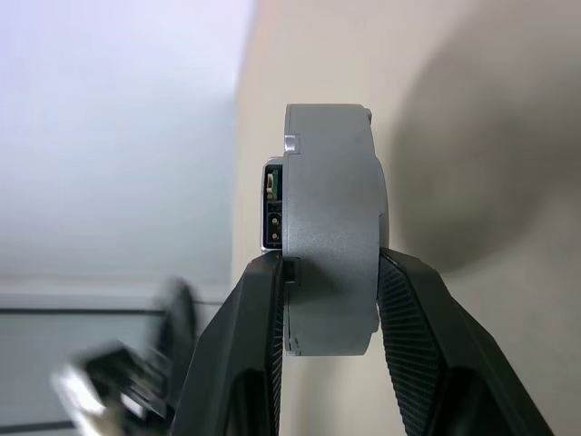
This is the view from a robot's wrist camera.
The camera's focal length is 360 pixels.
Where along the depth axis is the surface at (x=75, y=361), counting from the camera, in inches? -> The surface at (x=75, y=361) sits about 9.1 inches away.
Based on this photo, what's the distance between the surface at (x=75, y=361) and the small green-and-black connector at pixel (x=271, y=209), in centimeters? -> Close to 20.8 centimeters.
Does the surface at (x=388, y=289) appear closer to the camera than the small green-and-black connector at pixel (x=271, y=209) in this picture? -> Yes
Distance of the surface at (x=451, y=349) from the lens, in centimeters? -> 6.1 centimeters from the camera.
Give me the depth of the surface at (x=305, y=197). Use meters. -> Approximately 0.090 meters.
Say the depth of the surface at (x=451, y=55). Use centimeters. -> Maybe 16.0 centimeters.
